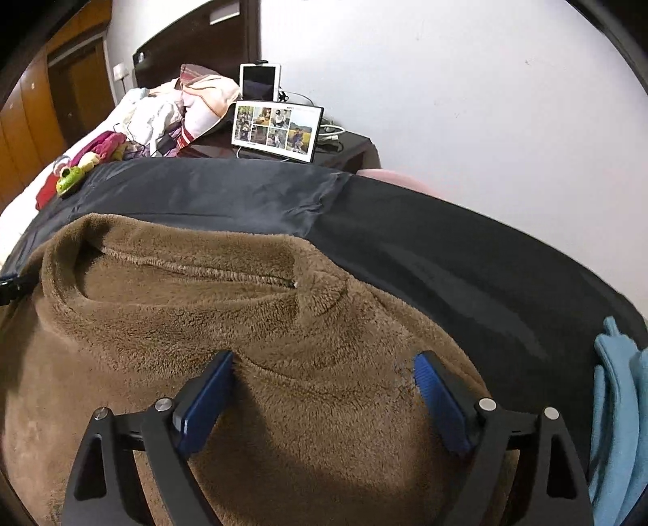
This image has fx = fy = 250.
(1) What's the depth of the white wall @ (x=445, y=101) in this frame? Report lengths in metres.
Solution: 0.464 m
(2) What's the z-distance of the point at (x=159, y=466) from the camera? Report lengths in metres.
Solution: 0.040 m
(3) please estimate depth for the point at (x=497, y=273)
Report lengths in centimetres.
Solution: 15.6 cm
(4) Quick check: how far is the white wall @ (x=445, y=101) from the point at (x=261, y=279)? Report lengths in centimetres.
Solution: 67.1 cm
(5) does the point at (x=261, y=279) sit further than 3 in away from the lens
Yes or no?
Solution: yes
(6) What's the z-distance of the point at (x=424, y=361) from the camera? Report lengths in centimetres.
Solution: 10.0 cm
